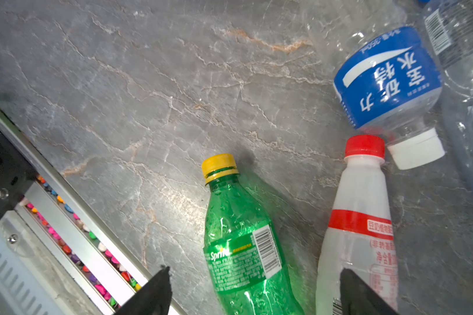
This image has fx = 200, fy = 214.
Estimate the straight-line distance from the gripper tips to the red-capped white bottle at pixel [357, 247]. (Unit: cm)
=> 8.5 cm
Is my end effector aligned on the green bottle at pixel [244, 258] inside 1 cm?
=> nope
Distance the end effector must still advance to draw even with the green bottle at pixel [244, 258]? (Unit: cm)
=> 3.4 cm
